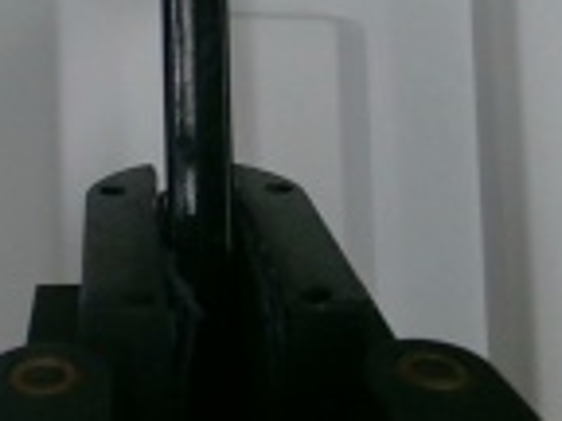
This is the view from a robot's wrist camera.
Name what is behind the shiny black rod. A pale panelled surface
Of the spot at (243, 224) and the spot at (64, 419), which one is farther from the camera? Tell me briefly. The spot at (243, 224), I'd say.
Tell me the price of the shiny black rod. Can't tell from the photo
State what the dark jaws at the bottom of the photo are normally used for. Gripping and holding objects
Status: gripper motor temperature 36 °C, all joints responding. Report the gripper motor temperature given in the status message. 36 °C
